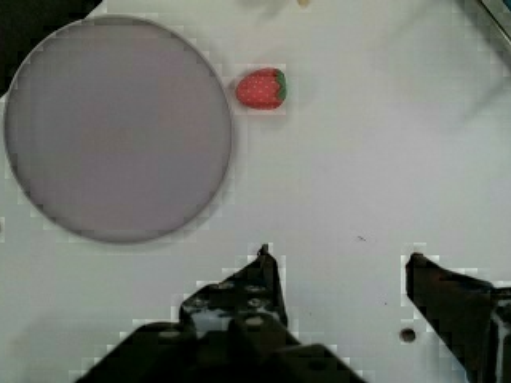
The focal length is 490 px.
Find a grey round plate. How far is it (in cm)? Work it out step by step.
Position in the image: (117, 126)
Endpoints: (3, 129), (232, 129)
Size in the image = 232 - 3 = 229 px
Physical size ≈ 23.3 cm
Distance from the camera = focal length · physical size / size in the image = 490 · 23.3 / 229 = 49.9 cm
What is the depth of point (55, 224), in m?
0.519
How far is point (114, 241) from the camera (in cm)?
51.3
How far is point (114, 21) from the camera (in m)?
0.512
